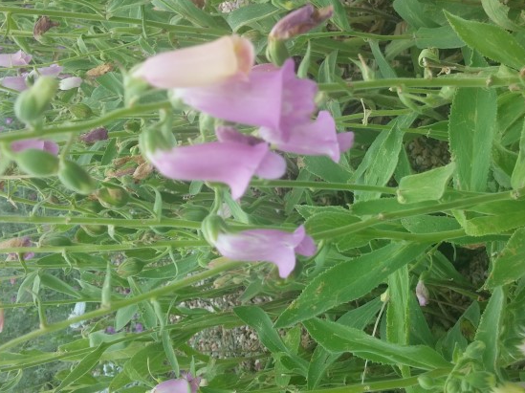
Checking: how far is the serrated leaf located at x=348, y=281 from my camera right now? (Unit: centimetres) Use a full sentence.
The serrated leaf located at x=348, y=281 has a depth from the camera of 52.1 cm.

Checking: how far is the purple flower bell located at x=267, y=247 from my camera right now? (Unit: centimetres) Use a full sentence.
The purple flower bell located at x=267, y=247 has a depth from the camera of 41.9 cm.

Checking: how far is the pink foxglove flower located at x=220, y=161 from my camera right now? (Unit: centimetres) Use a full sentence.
The pink foxglove flower located at x=220, y=161 has a depth from the camera of 38.0 cm.

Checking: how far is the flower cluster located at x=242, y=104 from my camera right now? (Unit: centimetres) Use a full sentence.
The flower cluster located at x=242, y=104 has a depth from the camera of 36.5 cm.

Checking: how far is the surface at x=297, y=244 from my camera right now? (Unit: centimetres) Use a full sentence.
The surface at x=297, y=244 has a depth from the camera of 41.6 cm.

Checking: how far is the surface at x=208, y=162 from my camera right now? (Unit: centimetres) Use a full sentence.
The surface at x=208, y=162 has a depth from the camera of 38.2 cm.

